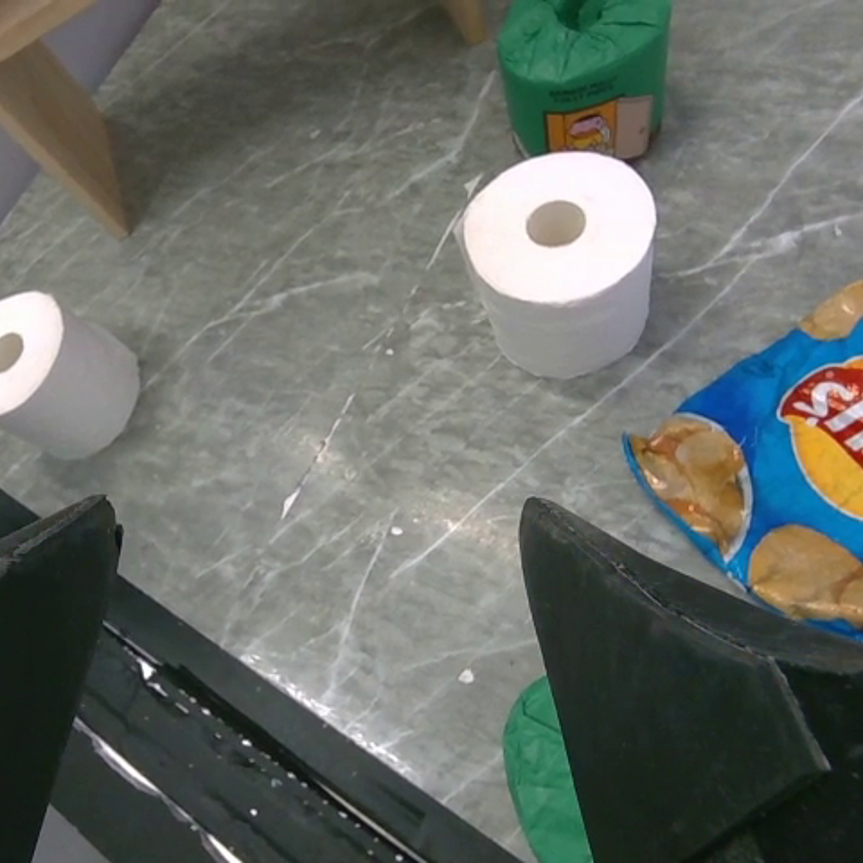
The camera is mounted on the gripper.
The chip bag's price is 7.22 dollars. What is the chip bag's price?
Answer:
7.22 dollars
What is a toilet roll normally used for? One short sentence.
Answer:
It is used for wiping and cleaning in the bathroom.
Right or left: which way to slide the gripper toward the snack bag at (813, 468)? Answer in a sentence.
Answer:
Horizontally, the snack bag at (813, 468) is offset from the gripper to the right.
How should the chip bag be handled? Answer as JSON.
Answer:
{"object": "chip bag", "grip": "gentle", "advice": "Hold it lightly so the contents are not crushed."}
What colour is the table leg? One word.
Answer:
Brown
